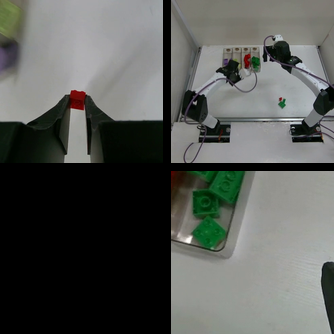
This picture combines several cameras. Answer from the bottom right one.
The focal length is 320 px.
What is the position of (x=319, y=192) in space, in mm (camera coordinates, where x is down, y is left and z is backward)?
(-75, -83, -397)

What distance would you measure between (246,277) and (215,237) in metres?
0.062

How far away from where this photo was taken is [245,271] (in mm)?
389

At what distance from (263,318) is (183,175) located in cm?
20.0

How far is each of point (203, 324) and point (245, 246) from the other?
10.6 centimetres

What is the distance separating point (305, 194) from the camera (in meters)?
0.398

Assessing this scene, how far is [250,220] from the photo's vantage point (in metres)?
0.399

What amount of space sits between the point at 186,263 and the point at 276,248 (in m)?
0.112

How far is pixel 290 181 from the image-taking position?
40.3cm

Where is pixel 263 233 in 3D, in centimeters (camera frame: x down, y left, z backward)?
(-2.4, -1.3, -39.5)

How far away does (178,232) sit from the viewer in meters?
0.403

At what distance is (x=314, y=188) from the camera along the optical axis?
0.399 meters

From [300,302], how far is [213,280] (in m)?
0.106

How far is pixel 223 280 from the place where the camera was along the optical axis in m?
0.390

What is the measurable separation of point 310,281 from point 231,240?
105 mm

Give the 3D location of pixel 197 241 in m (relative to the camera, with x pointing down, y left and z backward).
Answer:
(-0.015, 0.069, -0.398)

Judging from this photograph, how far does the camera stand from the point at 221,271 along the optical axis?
0.392 meters

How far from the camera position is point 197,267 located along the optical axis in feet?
1.297
